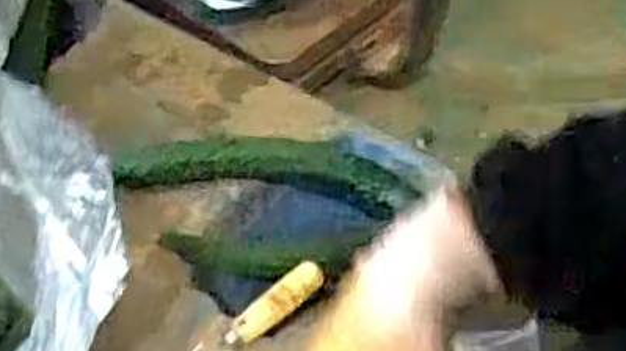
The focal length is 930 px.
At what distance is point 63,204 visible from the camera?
44.7cm

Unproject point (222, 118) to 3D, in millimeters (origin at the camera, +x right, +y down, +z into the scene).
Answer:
(-87, -55, 884)

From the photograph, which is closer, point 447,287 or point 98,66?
point 447,287

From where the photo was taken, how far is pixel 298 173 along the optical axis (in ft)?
2.681

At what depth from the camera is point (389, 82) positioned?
1171mm

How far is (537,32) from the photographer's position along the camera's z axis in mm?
1300

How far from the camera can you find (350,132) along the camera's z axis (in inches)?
34.69

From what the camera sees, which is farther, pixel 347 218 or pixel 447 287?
pixel 347 218

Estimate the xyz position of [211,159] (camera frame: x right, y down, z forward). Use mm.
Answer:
(-89, -14, 805)

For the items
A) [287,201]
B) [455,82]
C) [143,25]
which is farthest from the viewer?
[455,82]

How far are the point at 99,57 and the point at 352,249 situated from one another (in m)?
0.320

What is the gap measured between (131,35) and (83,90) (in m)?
0.111

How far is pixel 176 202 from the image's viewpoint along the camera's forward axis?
0.813 metres

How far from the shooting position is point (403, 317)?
0.423 meters

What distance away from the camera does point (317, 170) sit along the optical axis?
81.7 cm

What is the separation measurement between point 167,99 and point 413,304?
52.0cm

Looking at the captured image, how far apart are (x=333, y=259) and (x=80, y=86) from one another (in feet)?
0.956

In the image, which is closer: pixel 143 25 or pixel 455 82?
pixel 143 25

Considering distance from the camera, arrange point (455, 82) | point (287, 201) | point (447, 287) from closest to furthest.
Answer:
point (447, 287) < point (287, 201) < point (455, 82)

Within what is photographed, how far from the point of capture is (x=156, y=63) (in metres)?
0.938

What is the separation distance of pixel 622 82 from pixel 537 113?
0.138 metres

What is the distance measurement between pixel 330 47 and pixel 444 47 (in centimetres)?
17.5

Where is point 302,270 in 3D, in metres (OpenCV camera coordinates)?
(-0.009, 0.075, 0.726)
